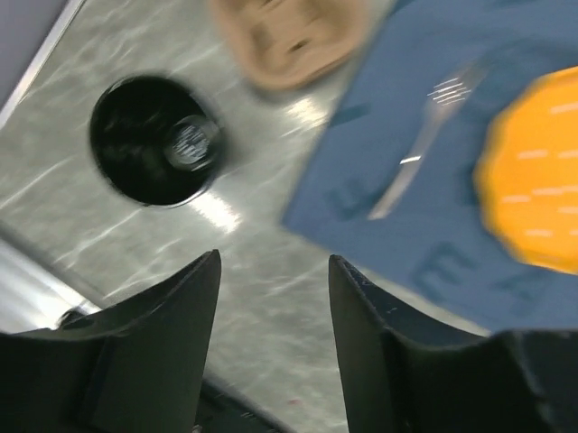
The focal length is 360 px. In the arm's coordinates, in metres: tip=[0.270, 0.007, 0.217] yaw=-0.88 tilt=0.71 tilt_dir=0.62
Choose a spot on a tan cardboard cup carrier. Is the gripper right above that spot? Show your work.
Tan cardboard cup carrier: pixel (285, 42)
Where the gripper would land: (271, 200)
Gap right in the picture: about 0.012 m
Gap up in the picture: about 0.138 m
Picture right, in the arm's axes = (cos(yaw), sin(yaw)) = (cos(-0.88), sin(-0.88)) = (0.637, -0.771)
Picture up, in the arm's axes = (-sin(yaw), cos(yaw)) = (0.771, 0.637)
Move = gap right * picture right + gap up * picture up = 0.012 * (0.637, -0.771) + 0.138 * (0.771, 0.637) = (0.114, 0.079) m
Target = tip + move = (0.270, 0.007) + (0.114, 0.079) = (0.384, 0.086) m
Distance to move = sqrt(0.114^2 + 0.079^2) = 0.139 m
Lined up (within 0.02 m)? 0.139 >= 0.02, so no
